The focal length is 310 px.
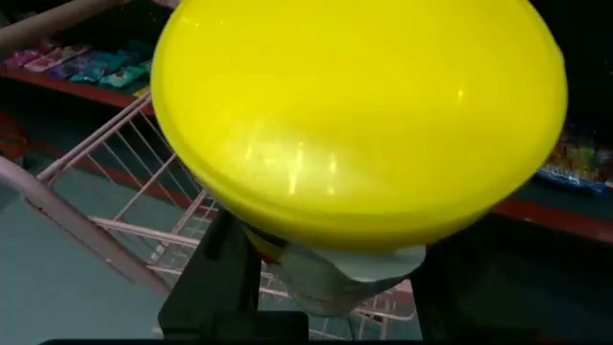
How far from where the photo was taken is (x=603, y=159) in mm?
666

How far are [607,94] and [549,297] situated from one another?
567 millimetres

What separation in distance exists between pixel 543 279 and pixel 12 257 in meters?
1.907

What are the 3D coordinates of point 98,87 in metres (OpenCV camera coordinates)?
(-0.704, -0.299, 1.043)

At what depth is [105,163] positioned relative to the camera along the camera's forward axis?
140.1cm

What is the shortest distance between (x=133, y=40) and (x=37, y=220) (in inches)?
34.84

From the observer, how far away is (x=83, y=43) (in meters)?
1.264

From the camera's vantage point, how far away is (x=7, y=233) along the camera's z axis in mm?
1312

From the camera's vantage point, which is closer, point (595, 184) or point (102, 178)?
point (595, 184)

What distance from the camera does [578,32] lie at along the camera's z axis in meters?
0.642

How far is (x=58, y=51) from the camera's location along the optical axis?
47.91 inches

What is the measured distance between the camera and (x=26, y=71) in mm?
1159

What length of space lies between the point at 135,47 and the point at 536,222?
54.12 inches

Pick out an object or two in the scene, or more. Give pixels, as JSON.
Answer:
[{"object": "yellow lid", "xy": [354, 114]}]

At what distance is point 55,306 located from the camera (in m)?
1.085

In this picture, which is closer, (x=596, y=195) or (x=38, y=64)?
(x=596, y=195)

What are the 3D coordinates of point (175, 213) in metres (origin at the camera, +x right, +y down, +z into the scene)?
(-0.555, 0.157, 1.318)
